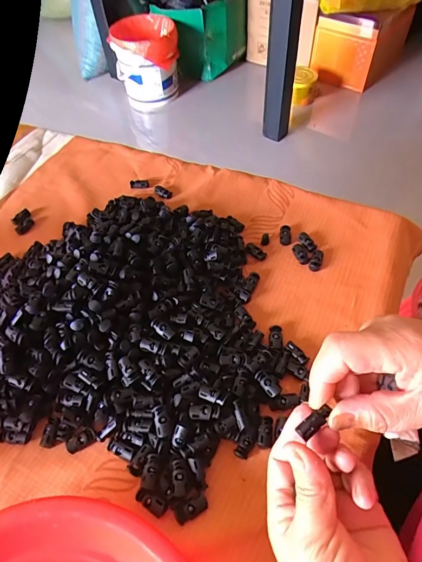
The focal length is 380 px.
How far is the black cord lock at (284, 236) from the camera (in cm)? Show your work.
Edge pixels: (285, 225), (285, 246)
Real size: about 2.7 cm
Size in pixels = 246 - 225 = 21 px
Distance = focal length * real size / size in pixels = 380 * 2.7 / 21 = 48.9 cm
